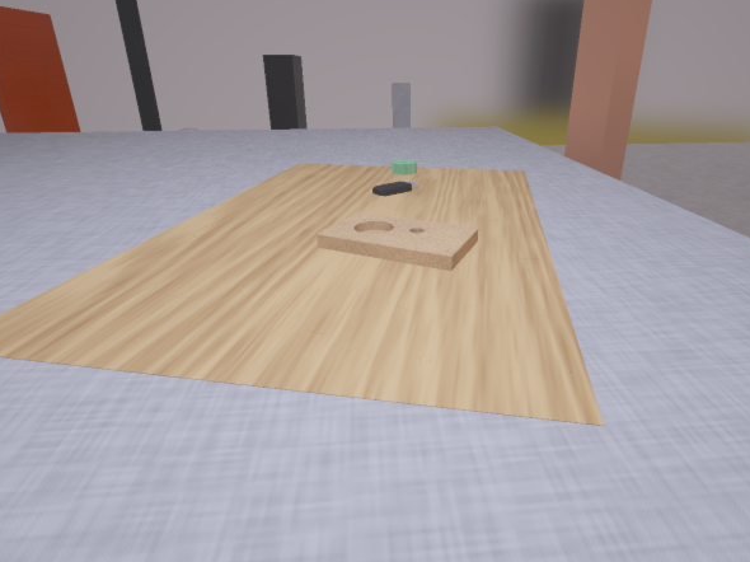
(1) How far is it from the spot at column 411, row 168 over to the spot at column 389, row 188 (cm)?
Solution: 10.0
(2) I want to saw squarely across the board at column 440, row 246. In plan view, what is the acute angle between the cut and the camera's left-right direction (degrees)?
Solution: 61
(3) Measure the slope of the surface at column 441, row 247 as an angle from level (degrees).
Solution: 1
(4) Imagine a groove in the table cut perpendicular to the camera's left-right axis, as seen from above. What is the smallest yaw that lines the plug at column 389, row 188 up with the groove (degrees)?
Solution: 55
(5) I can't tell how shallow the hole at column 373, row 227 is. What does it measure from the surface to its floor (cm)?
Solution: 0.7
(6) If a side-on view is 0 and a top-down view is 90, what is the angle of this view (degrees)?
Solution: 25
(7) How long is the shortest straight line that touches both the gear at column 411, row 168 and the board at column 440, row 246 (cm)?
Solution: 18.4
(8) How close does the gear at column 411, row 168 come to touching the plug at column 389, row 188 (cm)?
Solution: 5.6
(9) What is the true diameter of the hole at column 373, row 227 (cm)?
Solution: 2.9
